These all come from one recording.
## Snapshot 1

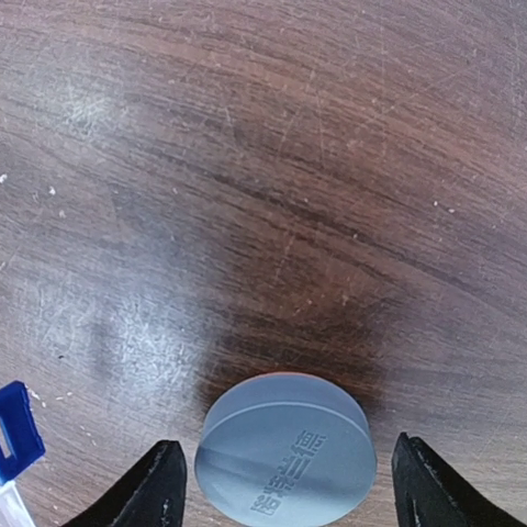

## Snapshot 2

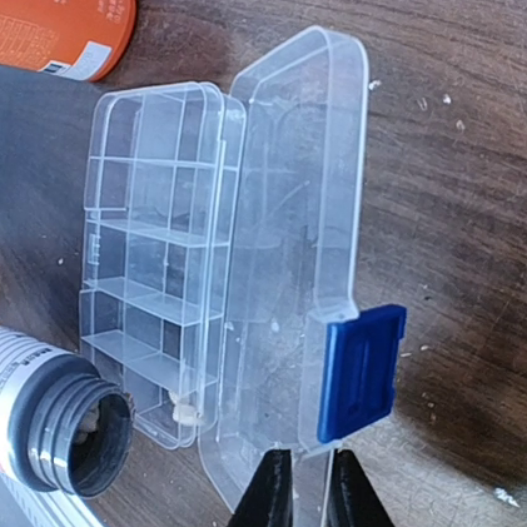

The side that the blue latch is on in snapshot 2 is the right.
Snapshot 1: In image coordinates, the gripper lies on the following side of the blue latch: right.
